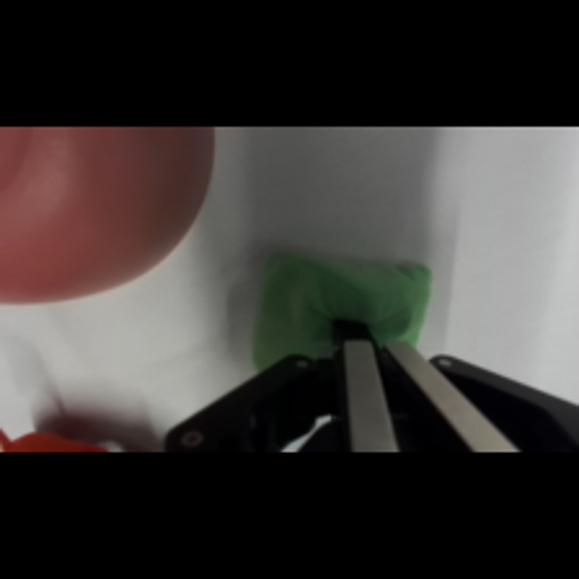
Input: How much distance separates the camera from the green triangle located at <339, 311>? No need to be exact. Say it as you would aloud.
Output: six inches
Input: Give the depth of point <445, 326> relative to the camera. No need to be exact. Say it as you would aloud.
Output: eight inches
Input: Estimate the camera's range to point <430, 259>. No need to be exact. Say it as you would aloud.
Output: seven inches
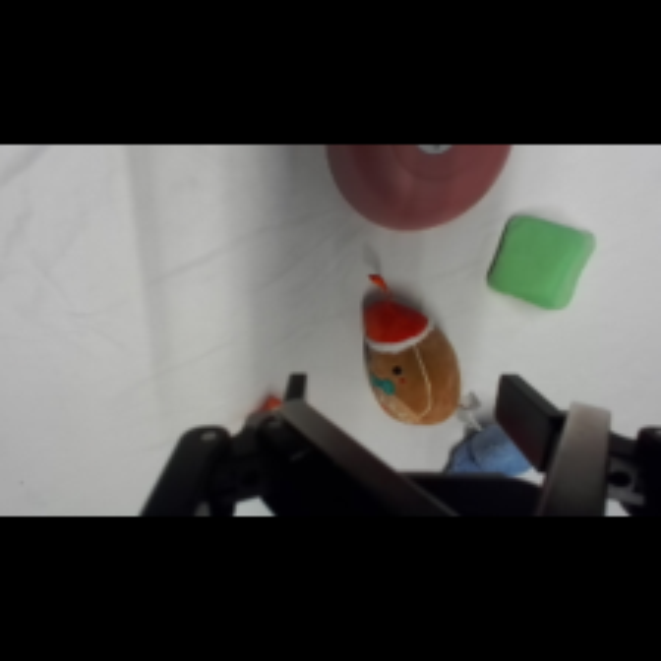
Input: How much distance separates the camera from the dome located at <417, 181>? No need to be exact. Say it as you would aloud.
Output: twelve inches
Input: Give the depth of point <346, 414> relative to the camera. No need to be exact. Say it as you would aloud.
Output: seventeen inches
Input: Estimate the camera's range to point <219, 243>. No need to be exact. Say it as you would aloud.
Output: fourteen inches
